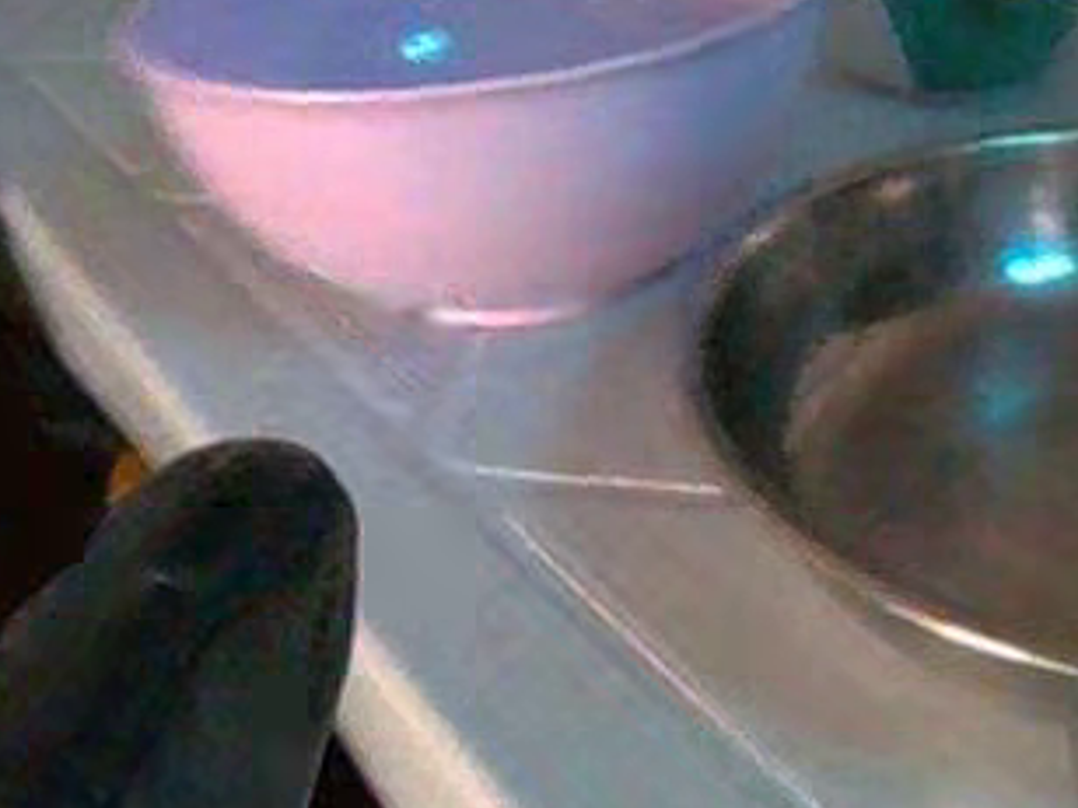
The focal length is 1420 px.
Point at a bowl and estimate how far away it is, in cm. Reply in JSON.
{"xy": [484, 103], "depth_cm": 22.6}
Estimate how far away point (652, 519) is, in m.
0.23
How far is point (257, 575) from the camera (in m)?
0.08
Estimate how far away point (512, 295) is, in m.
0.27
